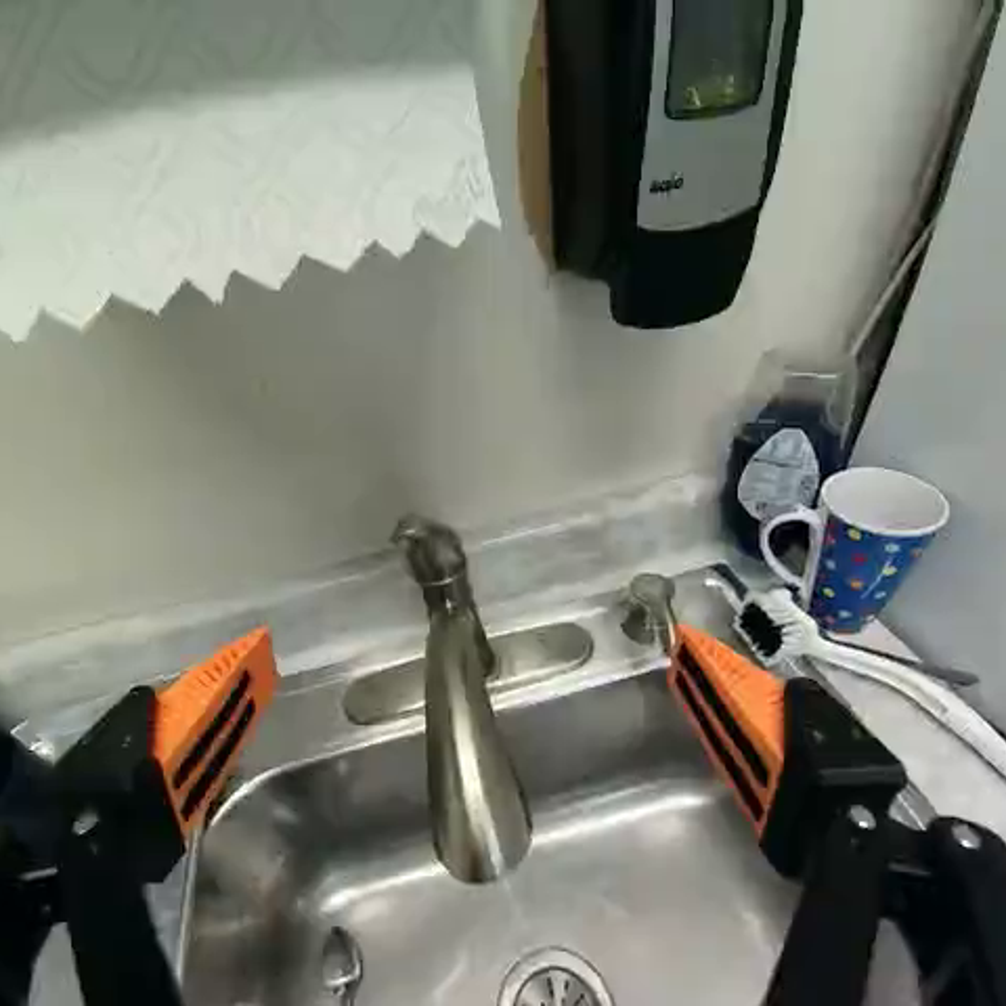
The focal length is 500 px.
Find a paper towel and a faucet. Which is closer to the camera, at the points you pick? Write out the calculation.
Paper towel: pixel (68, 156), depth ≈ 15.9 cm
Faucet: pixel (478, 807), depth ≈ 24.1 cm
Depths: 15.9 < 24.1
Closer: paper towel
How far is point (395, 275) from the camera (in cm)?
37.1
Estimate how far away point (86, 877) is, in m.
0.093
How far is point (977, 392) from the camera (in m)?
0.382
